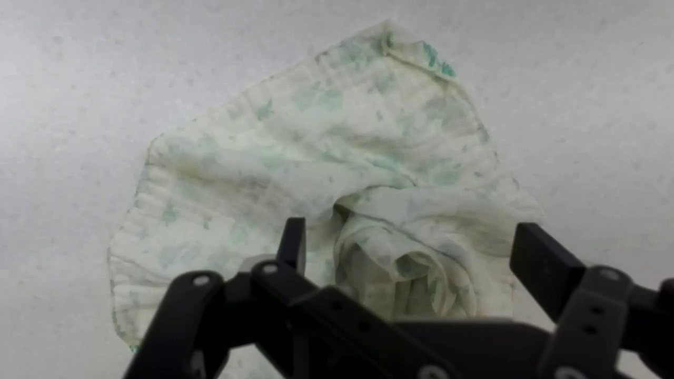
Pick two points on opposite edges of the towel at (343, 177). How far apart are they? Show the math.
True size: about 20.2 cm
Edge pixels: (134, 195), (501, 164)
Apparent size = sqrt((501 - 134)^2 + (195 - 164)^2) = 368 px
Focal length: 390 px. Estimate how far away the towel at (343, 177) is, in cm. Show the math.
Depth = focal length * true size / apparent size = 390 * 20.2 / 368 = 21.4 cm
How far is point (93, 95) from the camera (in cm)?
20.4
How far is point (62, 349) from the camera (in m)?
0.258
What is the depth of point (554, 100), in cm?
19.9
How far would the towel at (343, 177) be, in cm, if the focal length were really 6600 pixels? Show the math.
Depth = focal length * true size / apparent size = 6600 * 20.2 / 368 = 362.3 cm
